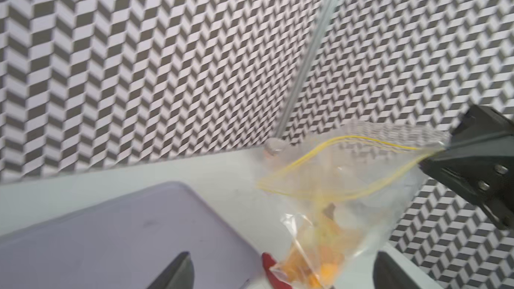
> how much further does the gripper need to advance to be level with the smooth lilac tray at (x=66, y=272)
5.6 inches
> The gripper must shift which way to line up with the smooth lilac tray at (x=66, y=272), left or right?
left
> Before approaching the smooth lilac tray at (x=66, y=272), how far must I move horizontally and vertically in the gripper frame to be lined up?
10.4 inches to the left, 9.4 inches down
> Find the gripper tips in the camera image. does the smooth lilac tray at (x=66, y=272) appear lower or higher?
lower
